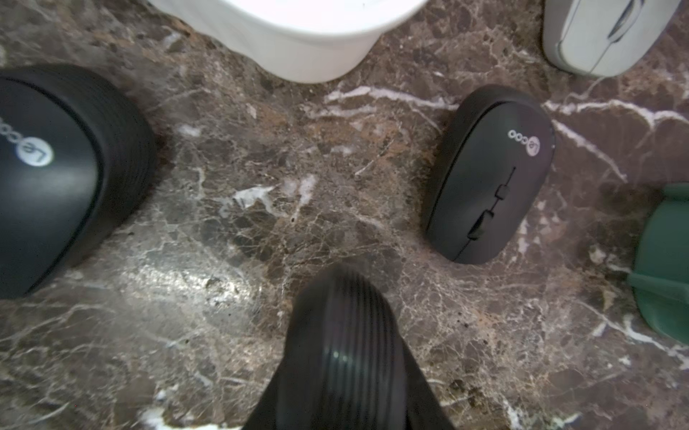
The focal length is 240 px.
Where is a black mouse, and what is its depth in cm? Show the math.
Pixel: (491, 167)
Edges: (438, 152), (534, 199)
Apparent span = sqrt((534 - 438)^2 + (199 - 152)^2) = 107 px
Real span ≈ 5.8 cm
Depth = focal length * real span / apparent span = 240 * 5.8 / 107 = 13.0 cm
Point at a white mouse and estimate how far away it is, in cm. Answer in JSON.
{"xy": [599, 34], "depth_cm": 13.5}
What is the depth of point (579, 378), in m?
0.19
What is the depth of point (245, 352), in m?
0.14
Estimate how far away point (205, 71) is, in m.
0.12
